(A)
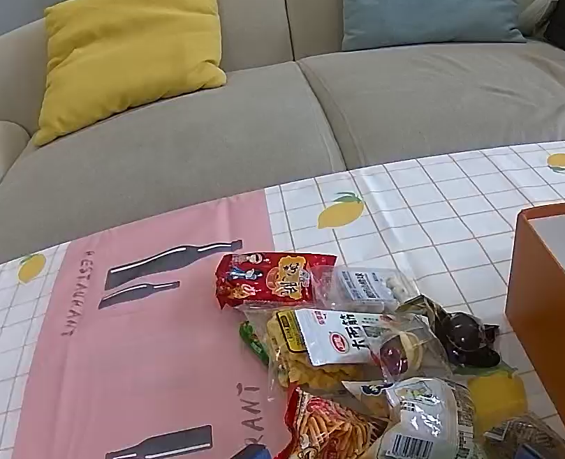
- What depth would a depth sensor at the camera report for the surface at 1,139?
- Approximately 1172 mm
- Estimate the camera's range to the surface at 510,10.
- Approximately 1120 mm
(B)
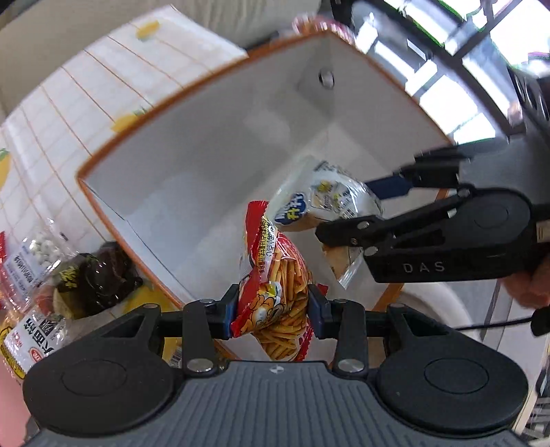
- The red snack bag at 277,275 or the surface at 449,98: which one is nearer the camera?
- The red snack bag at 277,275
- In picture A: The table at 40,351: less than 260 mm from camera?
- No
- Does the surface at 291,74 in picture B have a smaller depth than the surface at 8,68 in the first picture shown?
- Yes
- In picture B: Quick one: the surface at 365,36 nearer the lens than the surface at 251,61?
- No
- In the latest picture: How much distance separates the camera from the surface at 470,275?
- Approximately 78 mm
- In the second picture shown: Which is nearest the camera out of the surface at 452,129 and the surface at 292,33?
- The surface at 292,33
